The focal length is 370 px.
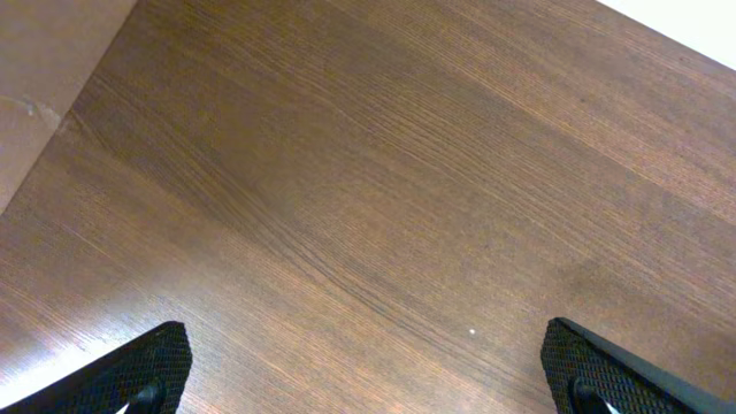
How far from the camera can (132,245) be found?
1.370 ft

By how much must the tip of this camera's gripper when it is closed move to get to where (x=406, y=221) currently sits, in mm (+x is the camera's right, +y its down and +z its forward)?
(41, -19, 309)

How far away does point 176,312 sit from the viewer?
40.9 cm

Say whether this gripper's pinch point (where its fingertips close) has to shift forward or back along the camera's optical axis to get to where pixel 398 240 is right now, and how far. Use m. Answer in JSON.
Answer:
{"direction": "forward", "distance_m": 0.308}

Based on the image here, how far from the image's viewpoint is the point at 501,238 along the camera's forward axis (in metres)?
0.40

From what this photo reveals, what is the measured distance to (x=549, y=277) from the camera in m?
0.39

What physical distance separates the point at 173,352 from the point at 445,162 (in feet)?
1.16

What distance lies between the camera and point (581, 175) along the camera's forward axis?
0.40m

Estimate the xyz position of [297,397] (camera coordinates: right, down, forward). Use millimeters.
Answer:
(-77, 201, 395)

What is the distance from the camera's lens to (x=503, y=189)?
1.317 feet

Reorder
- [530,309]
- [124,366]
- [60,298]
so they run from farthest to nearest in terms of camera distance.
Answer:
[60,298] > [530,309] > [124,366]

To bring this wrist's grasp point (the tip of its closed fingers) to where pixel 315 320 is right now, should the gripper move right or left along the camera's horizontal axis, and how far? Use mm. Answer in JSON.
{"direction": "left", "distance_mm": 57}

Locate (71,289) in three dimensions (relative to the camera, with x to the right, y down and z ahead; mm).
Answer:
(-336, 92, 417)

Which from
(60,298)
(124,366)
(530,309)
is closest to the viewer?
(124,366)

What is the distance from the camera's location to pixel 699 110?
0.40m

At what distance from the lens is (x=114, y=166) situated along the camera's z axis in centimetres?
42.7

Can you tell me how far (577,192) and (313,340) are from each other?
0.32m

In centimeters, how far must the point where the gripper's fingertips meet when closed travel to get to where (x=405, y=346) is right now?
32.1

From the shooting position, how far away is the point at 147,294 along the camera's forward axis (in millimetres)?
412

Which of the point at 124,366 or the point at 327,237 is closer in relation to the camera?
the point at 124,366

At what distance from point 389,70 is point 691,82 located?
1.073 feet

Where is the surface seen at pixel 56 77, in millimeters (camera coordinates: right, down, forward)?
(-348, -145, 411)

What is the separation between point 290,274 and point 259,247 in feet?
0.15

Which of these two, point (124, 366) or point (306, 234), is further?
point (306, 234)

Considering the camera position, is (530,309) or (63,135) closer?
(530,309)

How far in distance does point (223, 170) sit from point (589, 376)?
40.9 cm

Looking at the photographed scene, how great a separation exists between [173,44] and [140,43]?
4.0 centimetres
